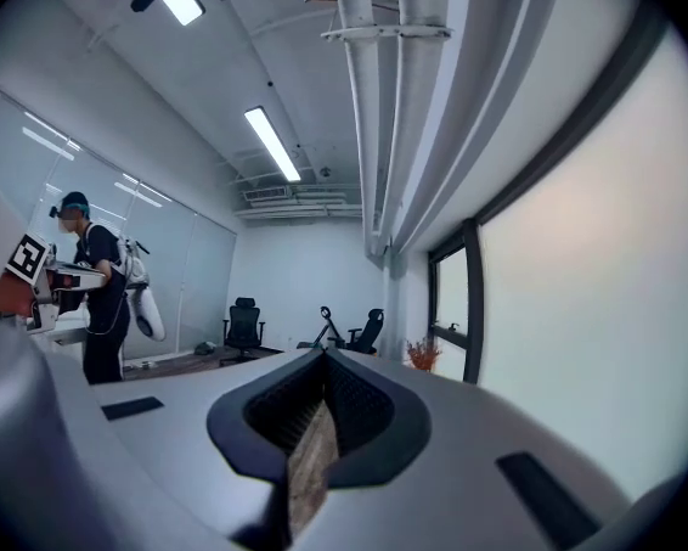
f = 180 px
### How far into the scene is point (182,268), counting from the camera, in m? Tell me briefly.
Looking through the camera, point (182,268) is about 2.279 m away.

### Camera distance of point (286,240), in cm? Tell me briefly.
Looking through the camera, point (286,240) is about 357.7 cm away.

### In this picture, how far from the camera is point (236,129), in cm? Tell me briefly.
Point (236,129) sits 194.7 cm from the camera.

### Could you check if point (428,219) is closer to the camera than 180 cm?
yes

